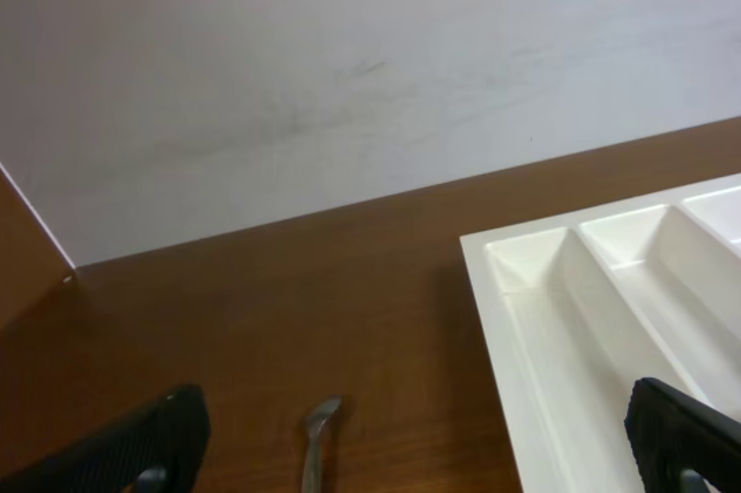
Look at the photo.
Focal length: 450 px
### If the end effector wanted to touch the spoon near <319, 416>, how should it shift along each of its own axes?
7.1cm to the left, 17.3cm down, 15.8cm forward

